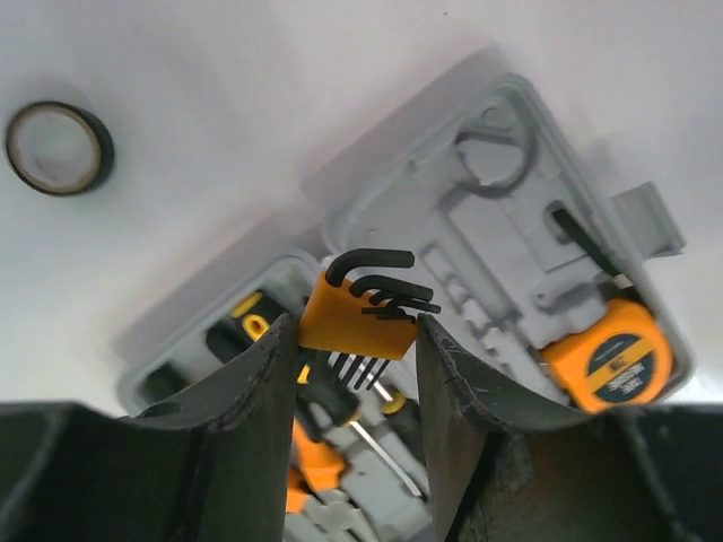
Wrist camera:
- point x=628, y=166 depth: 23.8cm
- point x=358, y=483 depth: 24.4cm
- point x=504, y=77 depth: 20.0cm
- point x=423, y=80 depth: 21.6cm
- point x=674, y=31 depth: 22.4cm
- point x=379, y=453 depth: 24.1cm
